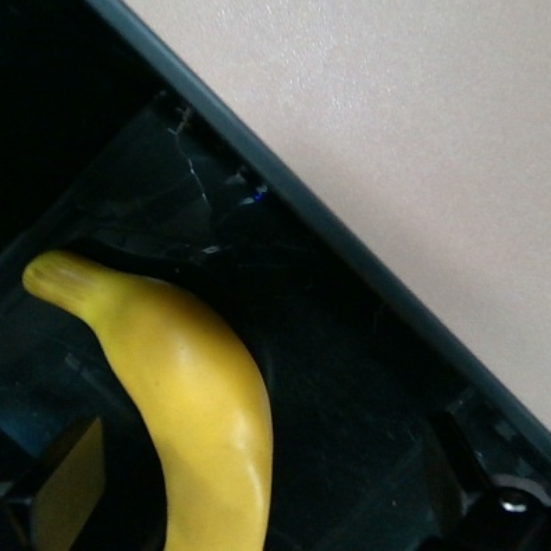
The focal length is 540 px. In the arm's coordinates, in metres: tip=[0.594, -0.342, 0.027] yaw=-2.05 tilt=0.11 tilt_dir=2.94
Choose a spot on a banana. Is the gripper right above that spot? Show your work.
Banana: at (182, 405)
Going straight down, the gripper lands at: (265, 408)
Error right in the picture: about -0.025 m
Error up in the picture: about 0.006 m
Picture right, in the arm's axes = (cos(yaw), sin(yaw)) = (cos(-2.05), sin(-2.05)) = (-0.461, -0.887)
Picture up, in the arm's axes = (-sin(yaw), cos(yaw)) = (0.887, -0.461)
Move = error right * picture right + error up * picture up = -0.025 * (-0.461, -0.887) + 0.006 * (0.887, -0.461) = (0.017, 0.019) m
Target = tip + move = (0.594, -0.342) + (0.017, 0.019) = (0.611, -0.323) m
Distance to move = sqrt(0.017^2 + 0.019^2) = 0.025 m
Lined up (within 0.02 m)? 0.025 >= 0.02, so no
